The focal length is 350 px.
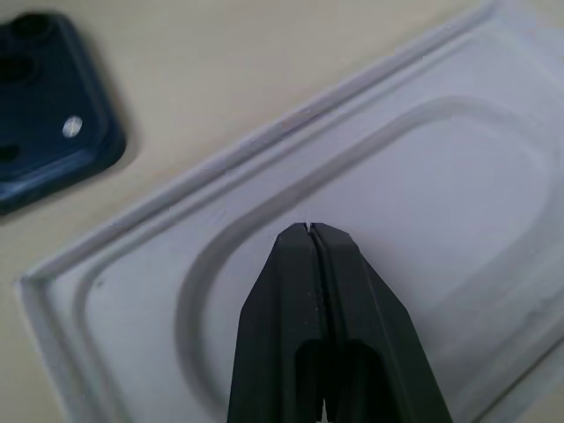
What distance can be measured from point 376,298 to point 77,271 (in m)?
0.081

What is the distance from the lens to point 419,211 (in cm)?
11.1

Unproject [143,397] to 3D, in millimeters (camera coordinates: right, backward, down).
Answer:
(-34, -86, 47)

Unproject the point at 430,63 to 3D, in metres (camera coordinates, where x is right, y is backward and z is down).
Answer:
(0.057, -0.128, -0.055)

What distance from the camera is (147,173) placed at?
0.110m

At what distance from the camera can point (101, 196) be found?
107 mm

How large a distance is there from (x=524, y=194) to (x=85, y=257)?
0.139m

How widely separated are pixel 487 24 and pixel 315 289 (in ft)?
0.452

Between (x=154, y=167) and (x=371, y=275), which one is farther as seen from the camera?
(x=154, y=167)

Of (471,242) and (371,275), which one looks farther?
(471,242)

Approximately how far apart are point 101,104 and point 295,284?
9.4cm

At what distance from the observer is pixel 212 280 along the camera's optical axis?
0.324 feet

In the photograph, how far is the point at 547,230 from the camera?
10.8 cm

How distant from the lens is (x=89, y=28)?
0.441 ft

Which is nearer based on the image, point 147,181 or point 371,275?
point 371,275

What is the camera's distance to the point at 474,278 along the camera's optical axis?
0.102 metres

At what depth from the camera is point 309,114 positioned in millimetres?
117
